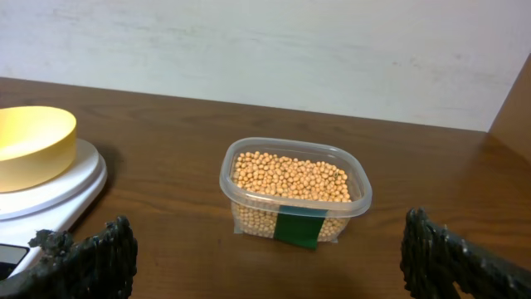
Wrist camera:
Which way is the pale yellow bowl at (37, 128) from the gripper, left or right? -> Left.
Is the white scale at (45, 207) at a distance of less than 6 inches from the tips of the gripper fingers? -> Nope.
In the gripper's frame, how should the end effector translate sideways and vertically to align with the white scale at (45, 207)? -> Left 8.5 inches and down 3.6 inches.
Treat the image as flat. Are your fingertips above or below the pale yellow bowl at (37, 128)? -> Below.
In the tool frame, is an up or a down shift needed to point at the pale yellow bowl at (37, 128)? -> Down.
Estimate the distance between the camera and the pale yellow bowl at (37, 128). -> 12.7 inches.
